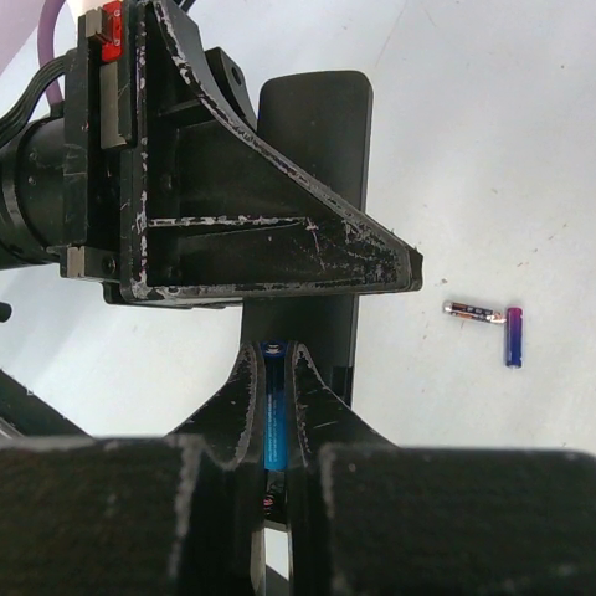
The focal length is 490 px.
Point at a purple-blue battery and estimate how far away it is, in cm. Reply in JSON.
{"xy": [514, 329], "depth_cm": 34.4}
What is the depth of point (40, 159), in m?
0.173
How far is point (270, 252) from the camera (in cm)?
15.2
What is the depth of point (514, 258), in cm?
36.8
